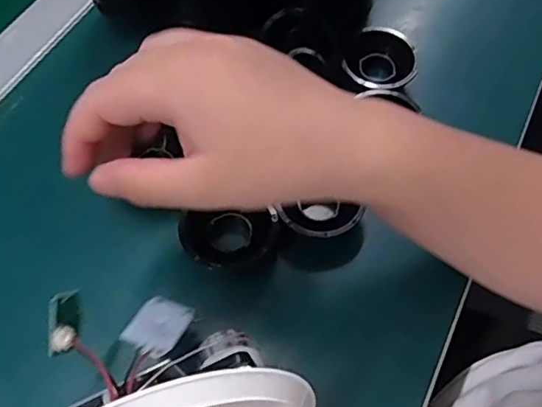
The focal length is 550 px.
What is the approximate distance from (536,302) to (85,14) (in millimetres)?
376

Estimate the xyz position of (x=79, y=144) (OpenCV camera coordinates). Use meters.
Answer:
(-0.083, -0.026, 0.248)

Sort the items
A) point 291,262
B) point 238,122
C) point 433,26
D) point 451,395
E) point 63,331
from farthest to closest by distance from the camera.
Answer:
1. point 433,26
2. point 451,395
3. point 291,262
4. point 63,331
5. point 238,122

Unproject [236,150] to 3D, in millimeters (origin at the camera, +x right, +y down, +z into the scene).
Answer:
(-14, -22, 228)

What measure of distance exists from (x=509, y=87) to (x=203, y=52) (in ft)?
2.499

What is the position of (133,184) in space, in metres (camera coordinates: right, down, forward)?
(-0.058, -0.008, 0.240)

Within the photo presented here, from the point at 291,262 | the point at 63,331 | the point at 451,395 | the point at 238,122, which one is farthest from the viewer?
the point at 451,395

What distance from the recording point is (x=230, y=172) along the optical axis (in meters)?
0.230

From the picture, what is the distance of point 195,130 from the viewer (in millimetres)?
223

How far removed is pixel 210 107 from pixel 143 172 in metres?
0.044

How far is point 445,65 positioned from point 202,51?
780 millimetres

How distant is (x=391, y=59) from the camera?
0.405 m

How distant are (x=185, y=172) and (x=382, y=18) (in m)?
0.797

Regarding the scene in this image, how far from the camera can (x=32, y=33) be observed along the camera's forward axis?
1.418 feet

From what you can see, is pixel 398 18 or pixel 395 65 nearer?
pixel 395 65

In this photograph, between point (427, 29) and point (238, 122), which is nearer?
point (238, 122)

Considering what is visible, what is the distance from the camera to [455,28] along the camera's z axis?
84.5 centimetres

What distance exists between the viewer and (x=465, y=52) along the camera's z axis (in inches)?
33.89

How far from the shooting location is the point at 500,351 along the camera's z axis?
17.89 inches

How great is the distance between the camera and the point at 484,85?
2.927 ft

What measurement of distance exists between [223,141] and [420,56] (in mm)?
805

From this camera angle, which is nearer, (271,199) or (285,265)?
(271,199)

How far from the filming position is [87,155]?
253mm
